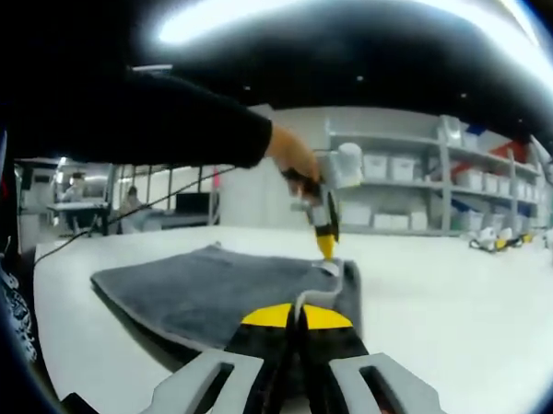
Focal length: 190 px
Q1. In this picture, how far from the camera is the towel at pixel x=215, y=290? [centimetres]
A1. The depth of the towel at pixel x=215, y=290 is 23.9 cm.

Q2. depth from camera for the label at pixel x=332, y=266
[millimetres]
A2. The depth of the label at pixel x=332, y=266 is 312 mm.

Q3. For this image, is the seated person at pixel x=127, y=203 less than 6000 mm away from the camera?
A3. Yes.

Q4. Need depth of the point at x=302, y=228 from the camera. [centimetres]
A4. The point at x=302, y=228 is at a depth of 280.6 cm.

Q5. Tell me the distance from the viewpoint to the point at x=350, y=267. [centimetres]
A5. The point at x=350, y=267 is at a depth of 31.8 cm.

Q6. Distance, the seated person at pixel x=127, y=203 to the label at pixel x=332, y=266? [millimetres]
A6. Going straight from the seated person at pixel x=127, y=203 to the label at pixel x=332, y=266 covers 3546 mm.

